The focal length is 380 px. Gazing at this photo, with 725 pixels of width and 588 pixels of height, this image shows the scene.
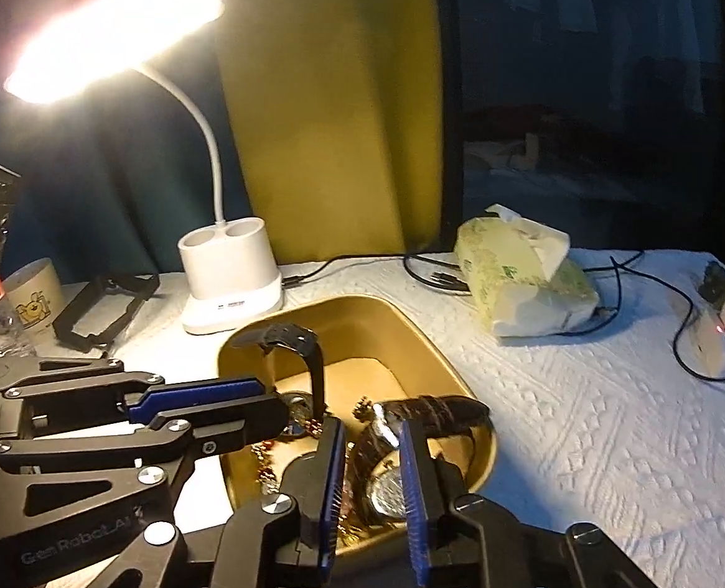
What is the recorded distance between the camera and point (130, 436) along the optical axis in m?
0.093

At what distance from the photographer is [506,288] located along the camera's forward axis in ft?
0.840

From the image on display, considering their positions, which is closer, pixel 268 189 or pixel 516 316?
pixel 516 316

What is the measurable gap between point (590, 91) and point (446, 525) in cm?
43.5

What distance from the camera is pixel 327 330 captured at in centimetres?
26.2

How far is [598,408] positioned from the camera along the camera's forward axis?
20.9 centimetres

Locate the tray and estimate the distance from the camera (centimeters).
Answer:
(424, 352), 20.6 centimeters

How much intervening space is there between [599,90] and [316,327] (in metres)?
0.386

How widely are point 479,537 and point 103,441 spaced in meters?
0.102

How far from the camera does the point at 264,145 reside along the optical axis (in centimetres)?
36.3

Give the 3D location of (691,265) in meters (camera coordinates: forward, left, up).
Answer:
(0.345, -0.406, 0.049)

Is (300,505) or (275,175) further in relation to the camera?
(275,175)

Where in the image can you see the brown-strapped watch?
[424,414]

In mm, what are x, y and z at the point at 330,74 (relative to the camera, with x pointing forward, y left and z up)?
(303, 29, 198)

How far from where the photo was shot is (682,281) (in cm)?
32.1

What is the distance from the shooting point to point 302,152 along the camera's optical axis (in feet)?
1.175

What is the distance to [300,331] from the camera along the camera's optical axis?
194 millimetres

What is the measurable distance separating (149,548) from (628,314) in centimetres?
37.0
